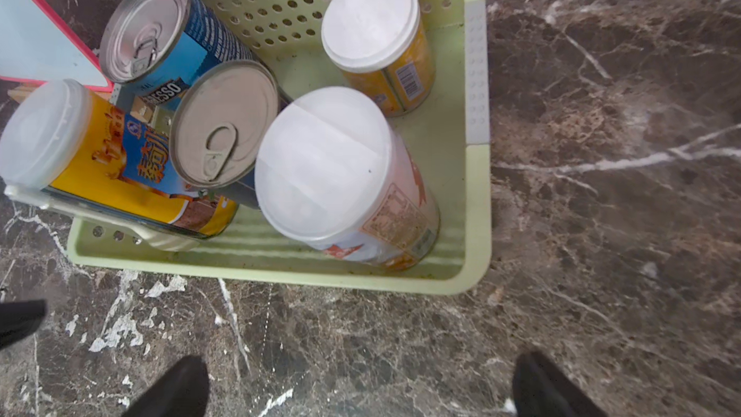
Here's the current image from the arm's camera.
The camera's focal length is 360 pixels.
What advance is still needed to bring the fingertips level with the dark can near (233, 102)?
13 centimetres

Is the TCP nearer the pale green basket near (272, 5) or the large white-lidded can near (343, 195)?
The large white-lidded can

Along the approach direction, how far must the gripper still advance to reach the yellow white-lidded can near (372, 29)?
18 centimetres

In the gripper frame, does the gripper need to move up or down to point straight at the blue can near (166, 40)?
Up

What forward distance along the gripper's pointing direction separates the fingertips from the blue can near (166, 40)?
20 centimetres

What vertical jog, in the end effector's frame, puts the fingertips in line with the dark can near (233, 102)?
Up 3 centimetres

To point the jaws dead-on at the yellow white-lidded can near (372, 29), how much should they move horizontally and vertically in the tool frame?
Right 1 centimetre and up 6 centimetres

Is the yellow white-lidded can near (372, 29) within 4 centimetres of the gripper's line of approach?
Nope

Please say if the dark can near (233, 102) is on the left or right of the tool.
Left

